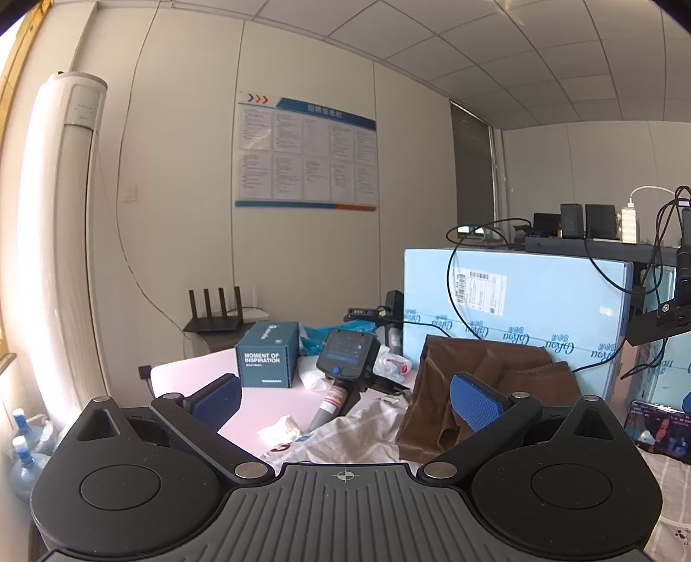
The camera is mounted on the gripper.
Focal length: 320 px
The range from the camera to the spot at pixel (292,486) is 5.6 centimetres.
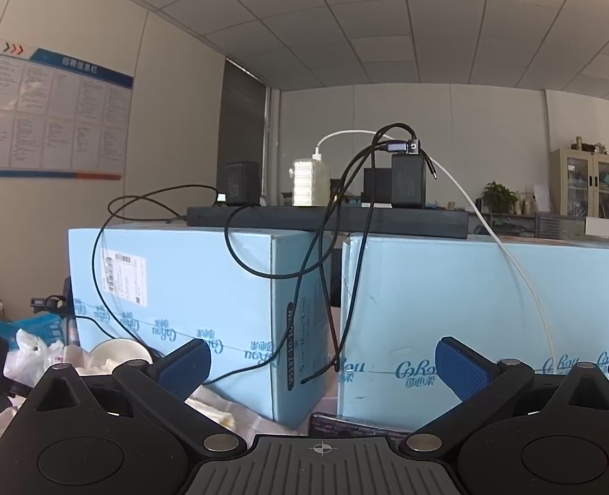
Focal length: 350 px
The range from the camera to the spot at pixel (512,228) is 306.8 centimetres.
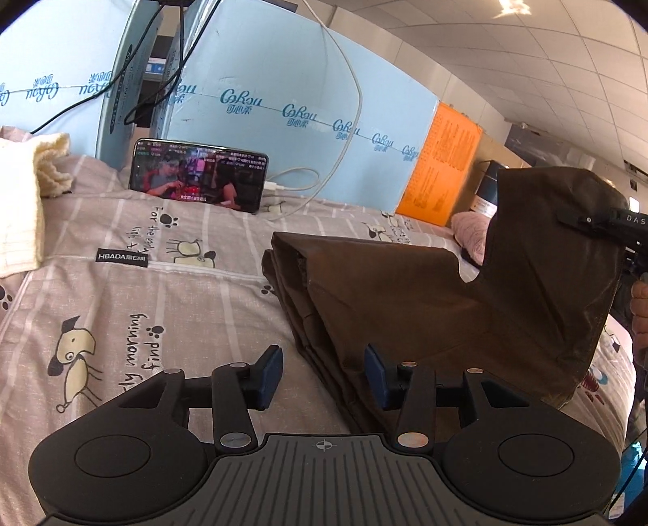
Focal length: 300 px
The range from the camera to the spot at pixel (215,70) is 26.5 centimetres.
